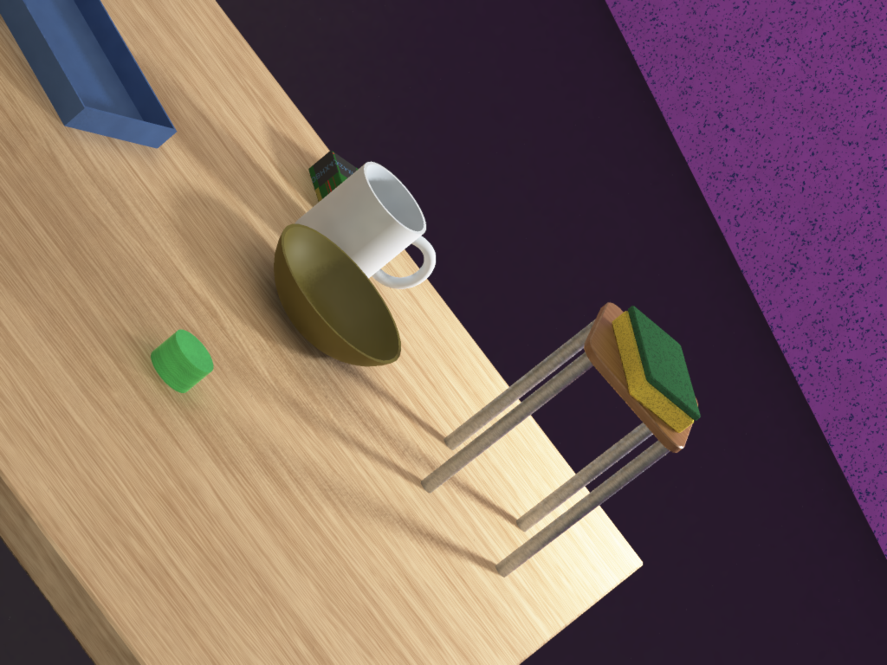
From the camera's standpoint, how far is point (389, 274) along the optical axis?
3131mm

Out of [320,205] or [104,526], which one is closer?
[104,526]

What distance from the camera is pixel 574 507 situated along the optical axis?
2880 millimetres

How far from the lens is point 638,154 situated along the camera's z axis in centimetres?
679.1

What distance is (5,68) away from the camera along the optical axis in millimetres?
2773

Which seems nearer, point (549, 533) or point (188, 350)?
point (188, 350)

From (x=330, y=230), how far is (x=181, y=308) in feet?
0.922

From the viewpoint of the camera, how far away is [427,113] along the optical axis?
599.5 centimetres

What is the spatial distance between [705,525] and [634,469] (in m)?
2.958

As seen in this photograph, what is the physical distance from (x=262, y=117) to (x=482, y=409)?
349mm

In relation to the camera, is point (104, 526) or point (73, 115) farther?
point (73, 115)

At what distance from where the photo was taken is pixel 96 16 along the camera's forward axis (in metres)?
2.943

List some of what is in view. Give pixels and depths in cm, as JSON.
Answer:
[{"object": "mug", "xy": [373, 223], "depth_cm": 298.8}, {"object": "sponge", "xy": [655, 370], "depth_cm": 283.5}]

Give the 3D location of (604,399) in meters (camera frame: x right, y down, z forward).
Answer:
(0.258, 0.108, 5.795)

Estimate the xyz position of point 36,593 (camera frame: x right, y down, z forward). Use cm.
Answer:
(-44.7, 28.7, 397.3)

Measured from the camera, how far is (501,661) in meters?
2.801

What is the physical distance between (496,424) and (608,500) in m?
2.670

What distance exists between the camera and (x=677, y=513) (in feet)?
18.803
